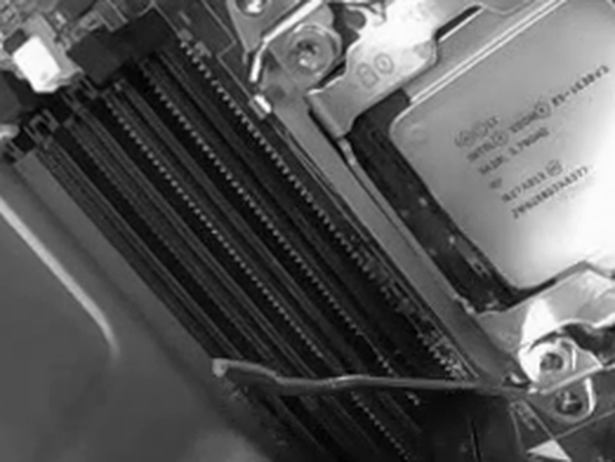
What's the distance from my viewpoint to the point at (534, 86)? about 14.0 centimetres
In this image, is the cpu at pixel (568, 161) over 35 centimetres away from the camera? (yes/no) no
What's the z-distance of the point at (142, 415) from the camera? about 18.4 centimetres
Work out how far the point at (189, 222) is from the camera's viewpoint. about 17.5 centimetres
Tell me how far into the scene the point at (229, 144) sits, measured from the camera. about 16.5 centimetres
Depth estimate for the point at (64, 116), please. about 16.1 centimetres
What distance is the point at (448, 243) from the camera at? about 16.3 centimetres
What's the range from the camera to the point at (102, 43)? about 14.6 centimetres
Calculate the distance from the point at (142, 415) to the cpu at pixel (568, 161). about 9.5 centimetres
